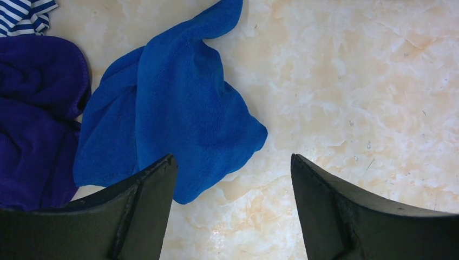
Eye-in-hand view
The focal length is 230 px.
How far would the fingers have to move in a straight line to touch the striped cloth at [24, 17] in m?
0.284
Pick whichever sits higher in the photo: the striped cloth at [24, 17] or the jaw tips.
The striped cloth at [24, 17].
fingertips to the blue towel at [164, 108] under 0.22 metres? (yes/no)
Yes.
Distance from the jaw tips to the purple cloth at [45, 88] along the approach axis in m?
0.130
